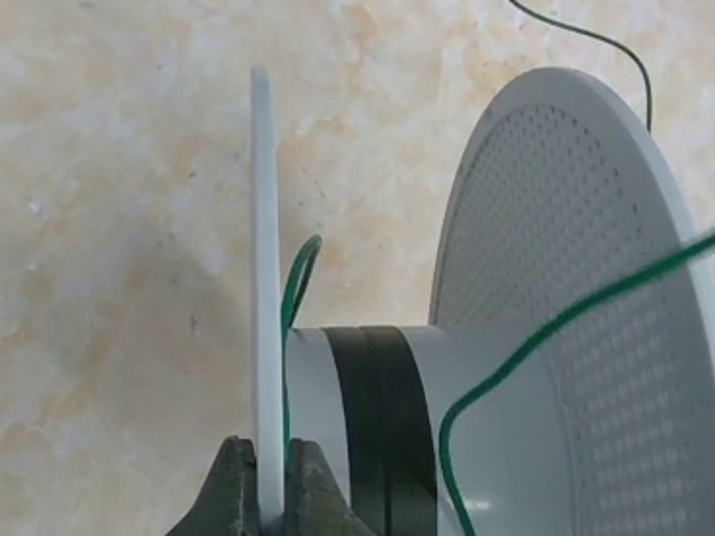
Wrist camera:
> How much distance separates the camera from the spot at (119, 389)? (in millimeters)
339 millimeters.
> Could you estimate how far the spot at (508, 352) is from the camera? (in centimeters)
17.7 centimeters.
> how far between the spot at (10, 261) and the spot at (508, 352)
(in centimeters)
23.2 centimeters.
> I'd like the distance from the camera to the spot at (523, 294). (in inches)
7.3 inches.
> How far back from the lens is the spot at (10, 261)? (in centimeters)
33.1 centimeters.
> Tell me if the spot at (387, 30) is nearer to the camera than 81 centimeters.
Yes.
